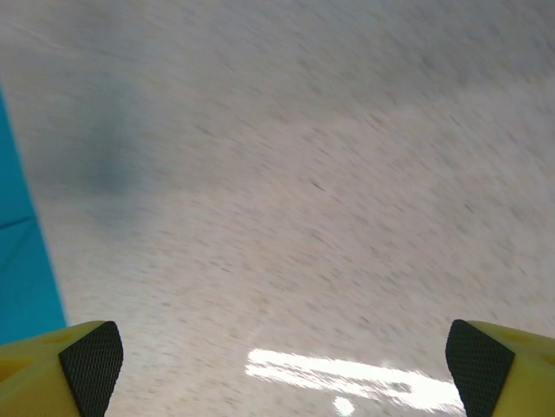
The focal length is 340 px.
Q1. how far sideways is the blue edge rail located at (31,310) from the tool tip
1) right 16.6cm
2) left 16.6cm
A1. 2

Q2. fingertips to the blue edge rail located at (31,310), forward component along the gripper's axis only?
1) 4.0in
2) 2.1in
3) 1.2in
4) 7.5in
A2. 1

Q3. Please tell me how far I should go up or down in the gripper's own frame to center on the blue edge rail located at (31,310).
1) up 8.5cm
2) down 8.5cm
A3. 2

